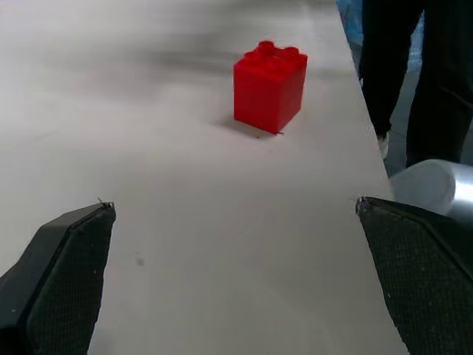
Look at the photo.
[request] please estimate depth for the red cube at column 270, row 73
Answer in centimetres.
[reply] 20.0
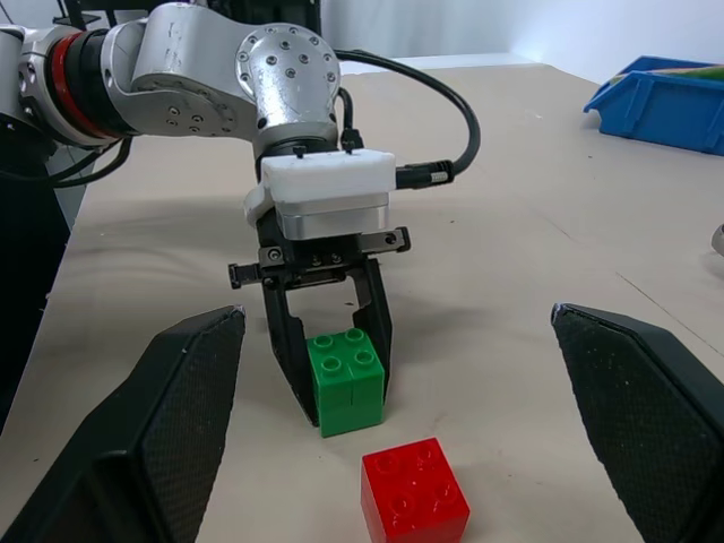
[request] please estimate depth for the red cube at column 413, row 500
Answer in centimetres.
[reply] 14.2
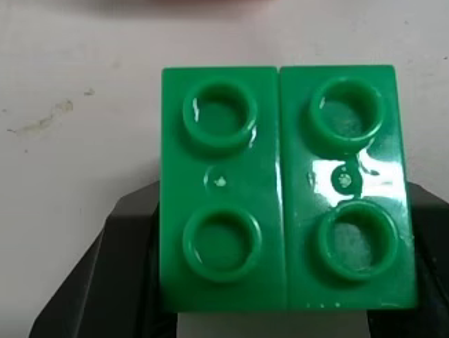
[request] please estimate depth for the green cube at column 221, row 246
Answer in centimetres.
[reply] 7.3
